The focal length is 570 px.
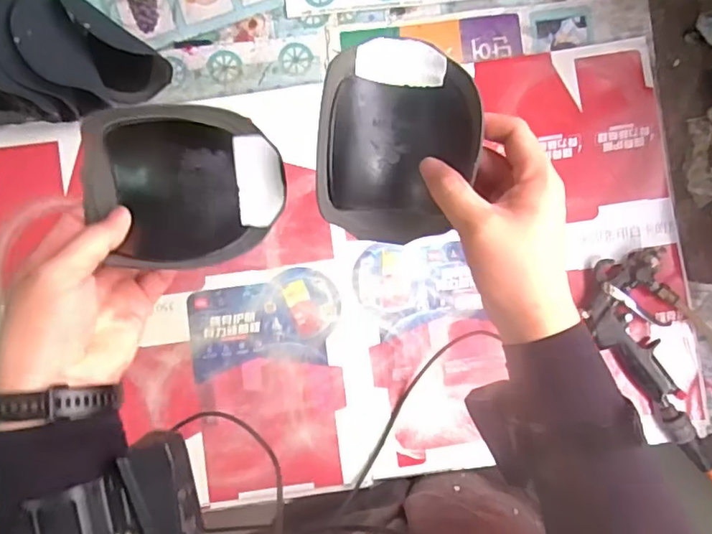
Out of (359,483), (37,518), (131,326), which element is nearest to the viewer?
(37,518)

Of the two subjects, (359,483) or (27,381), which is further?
(359,483)

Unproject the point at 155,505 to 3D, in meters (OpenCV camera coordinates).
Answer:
(-0.116, 0.138, 0.335)

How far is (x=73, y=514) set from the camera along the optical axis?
32.1 centimetres

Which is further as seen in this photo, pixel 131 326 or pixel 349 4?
pixel 349 4

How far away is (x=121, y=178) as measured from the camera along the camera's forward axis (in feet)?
1.32

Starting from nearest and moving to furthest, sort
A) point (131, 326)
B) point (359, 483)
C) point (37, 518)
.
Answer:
1. point (37, 518)
2. point (131, 326)
3. point (359, 483)

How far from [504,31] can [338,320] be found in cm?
40.8

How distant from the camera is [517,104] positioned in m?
0.68

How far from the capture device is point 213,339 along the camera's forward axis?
2.191ft

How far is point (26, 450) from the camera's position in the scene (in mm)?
329

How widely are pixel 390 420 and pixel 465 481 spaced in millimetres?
106

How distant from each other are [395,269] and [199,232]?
0.31m

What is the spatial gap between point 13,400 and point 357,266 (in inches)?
15.72

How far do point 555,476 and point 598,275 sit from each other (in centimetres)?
35.8

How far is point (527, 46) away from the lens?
68.9cm

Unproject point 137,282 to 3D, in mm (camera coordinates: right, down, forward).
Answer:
(-154, 11, 409)

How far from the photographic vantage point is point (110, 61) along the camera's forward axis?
0.66 meters

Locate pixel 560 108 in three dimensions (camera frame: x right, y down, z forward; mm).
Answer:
(251, -194, 679)

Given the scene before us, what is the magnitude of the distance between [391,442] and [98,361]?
0.39 meters

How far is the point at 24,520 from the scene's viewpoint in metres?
0.32

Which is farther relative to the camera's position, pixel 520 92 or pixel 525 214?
pixel 520 92

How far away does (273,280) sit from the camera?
670 mm
